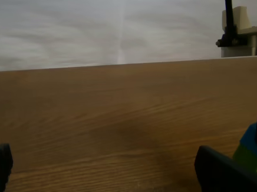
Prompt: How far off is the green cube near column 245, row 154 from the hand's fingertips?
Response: The gap between the jaw tips and the green cube near column 245, row 154 is about 220 mm.

